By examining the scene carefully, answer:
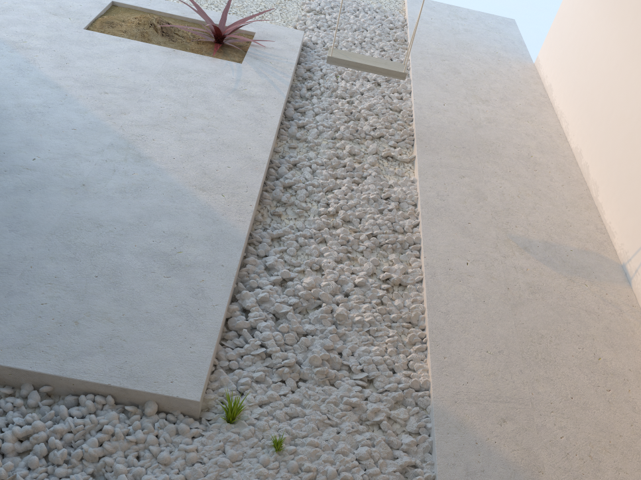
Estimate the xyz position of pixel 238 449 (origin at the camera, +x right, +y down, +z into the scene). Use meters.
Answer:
(-0.27, 0.69, 1.87)

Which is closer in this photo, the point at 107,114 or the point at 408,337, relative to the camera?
the point at 408,337

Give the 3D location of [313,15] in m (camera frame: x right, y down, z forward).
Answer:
(-0.06, -1.84, 5.03)

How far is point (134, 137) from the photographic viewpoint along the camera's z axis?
3.02m

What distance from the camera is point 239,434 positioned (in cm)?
191

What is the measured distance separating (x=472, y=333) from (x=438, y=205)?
3.00 feet

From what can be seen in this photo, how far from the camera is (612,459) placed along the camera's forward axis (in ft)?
6.87

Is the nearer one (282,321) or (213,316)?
(213,316)

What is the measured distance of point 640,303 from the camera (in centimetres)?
283

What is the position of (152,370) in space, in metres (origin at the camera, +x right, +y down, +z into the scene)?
(-0.57, 0.44, 1.95)

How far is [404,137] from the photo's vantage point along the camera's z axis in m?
3.73

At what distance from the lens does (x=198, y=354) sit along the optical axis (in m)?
2.04

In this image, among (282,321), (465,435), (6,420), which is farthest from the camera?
(282,321)

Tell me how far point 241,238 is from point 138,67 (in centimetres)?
162

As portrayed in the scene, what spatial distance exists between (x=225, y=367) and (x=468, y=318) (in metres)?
1.08

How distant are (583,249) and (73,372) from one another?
8.35ft

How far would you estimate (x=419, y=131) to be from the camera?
3.78 metres

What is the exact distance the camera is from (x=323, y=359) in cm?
222

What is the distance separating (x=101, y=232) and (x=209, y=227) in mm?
446

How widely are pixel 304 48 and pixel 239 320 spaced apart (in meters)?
2.86

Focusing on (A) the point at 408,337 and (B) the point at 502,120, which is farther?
(B) the point at 502,120

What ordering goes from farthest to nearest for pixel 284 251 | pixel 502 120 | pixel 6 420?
pixel 502 120
pixel 284 251
pixel 6 420

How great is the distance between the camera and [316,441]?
6.31 ft
